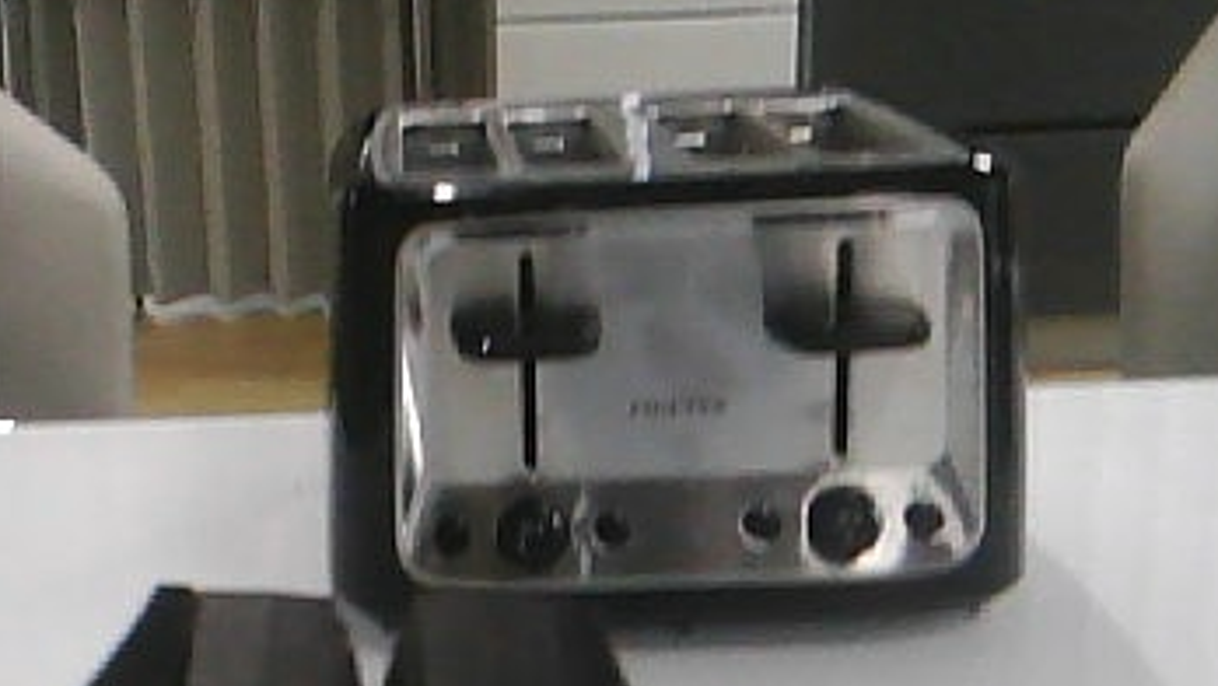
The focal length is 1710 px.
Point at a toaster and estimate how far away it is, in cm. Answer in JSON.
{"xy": [673, 351], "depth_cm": 62.6}
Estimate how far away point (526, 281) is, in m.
0.622
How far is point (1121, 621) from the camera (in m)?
0.644
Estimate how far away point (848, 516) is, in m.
0.631
